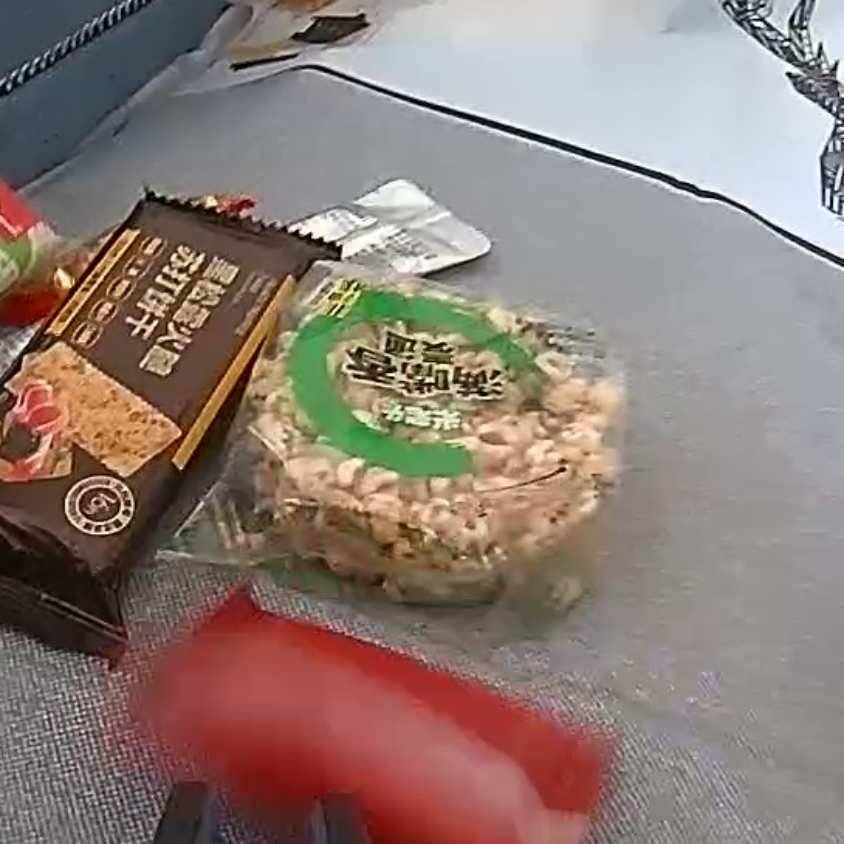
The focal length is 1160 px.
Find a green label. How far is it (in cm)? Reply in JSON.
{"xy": [394, 377], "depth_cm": 23.8}
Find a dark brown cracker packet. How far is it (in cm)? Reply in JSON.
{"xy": [41, 510], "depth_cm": 21.6}
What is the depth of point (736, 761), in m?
0.206
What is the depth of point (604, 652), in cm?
22.3
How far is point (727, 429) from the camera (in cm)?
27.0
